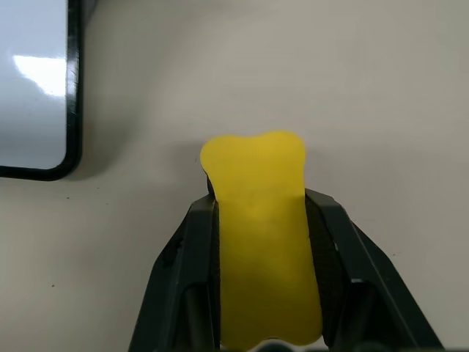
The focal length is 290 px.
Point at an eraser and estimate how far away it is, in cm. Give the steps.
Location: (261, 243)
Edges: (250, 136), (272, 337)
Apparent size = √((272 − 250)² + (337 − 136)²) = 202 px
Real size ≈ 6.2 cm
Distance from the camera = focal length × real size / apparent size = 290 × 6.2 / 202 = 8.9 cm
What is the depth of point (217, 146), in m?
0.10
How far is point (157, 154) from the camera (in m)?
0.11
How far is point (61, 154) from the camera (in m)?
0.09
